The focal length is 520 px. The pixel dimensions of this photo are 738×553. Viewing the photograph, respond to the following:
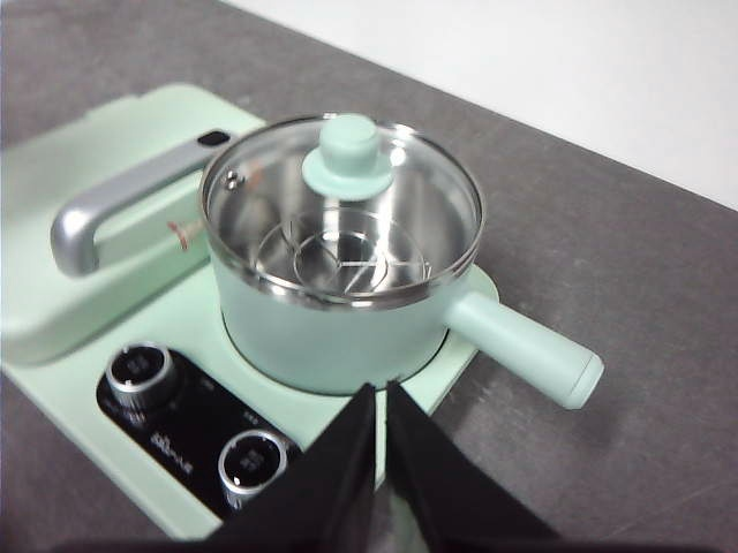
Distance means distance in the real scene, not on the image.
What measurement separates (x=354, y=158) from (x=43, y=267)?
195 millimetres

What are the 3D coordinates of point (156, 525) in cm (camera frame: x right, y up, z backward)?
(-12.6, -14.3, -29.6)

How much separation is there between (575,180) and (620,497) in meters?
0.350

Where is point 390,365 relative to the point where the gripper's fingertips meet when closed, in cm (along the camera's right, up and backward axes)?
(0.6, -2.1, -16.7)

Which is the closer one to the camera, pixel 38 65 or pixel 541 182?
pixel 541 182

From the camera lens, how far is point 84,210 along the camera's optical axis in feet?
0.950

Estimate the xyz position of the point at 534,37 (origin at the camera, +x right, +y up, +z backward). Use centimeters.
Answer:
(17.7, 26.9, -59.1)

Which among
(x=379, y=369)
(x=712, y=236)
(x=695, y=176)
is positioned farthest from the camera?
(x=695, y=176)

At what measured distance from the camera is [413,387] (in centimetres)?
31.2

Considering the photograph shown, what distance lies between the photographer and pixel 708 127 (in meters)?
0.541

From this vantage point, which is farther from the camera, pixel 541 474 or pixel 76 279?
pixel 541 474

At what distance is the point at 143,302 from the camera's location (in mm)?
334

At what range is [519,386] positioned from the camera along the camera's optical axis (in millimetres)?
385

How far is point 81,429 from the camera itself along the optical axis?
274mm

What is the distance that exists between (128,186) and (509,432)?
0.291m

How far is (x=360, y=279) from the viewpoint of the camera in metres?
0.329

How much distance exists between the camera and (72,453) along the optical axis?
31.9cm

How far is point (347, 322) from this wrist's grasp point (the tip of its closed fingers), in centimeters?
12.8

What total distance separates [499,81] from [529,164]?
12.8 cm

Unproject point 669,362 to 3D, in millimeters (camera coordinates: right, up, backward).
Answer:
(231, -70, -415)

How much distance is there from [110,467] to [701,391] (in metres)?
0.405

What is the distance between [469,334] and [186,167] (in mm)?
201

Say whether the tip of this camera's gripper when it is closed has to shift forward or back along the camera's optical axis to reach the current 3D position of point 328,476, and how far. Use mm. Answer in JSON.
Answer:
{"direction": "back", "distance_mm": 43}

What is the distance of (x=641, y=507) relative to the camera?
1.092 feet

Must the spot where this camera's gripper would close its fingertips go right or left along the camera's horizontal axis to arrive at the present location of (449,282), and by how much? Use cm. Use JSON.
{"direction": "right", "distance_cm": 3.5}

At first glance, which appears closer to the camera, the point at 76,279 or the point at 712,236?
the point at 76,279

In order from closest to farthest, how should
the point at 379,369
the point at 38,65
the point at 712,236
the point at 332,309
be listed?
the point at 332,309, the point at 379,369, the point at 712,236, the point at 38,65
